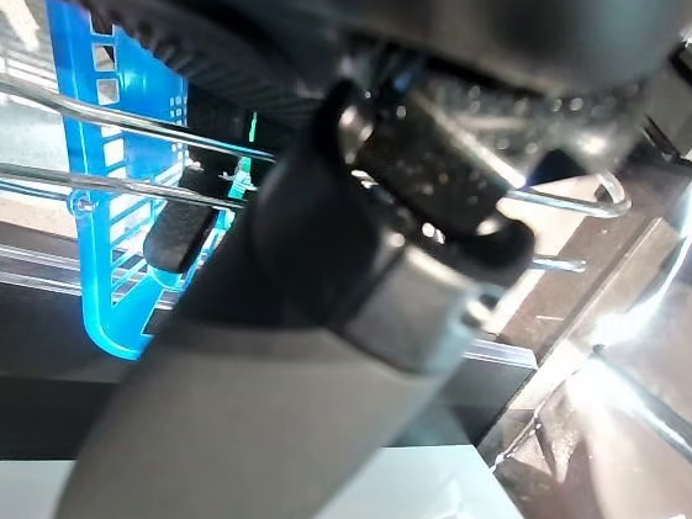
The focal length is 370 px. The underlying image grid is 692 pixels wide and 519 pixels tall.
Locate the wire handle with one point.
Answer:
[554, 201]

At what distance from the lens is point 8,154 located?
18.15 inches

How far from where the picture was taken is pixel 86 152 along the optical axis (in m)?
0.207

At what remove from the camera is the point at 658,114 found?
2.204ft

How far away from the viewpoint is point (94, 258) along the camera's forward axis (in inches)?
9.41

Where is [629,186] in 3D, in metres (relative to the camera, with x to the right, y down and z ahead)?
(0.683, -0.175, 0.868)

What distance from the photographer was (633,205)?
85.2 centimetres

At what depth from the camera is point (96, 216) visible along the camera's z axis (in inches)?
8.81

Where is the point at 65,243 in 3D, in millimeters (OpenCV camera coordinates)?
(-353, -20, 482)

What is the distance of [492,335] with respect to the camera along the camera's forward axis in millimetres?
895

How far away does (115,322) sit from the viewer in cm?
27.2
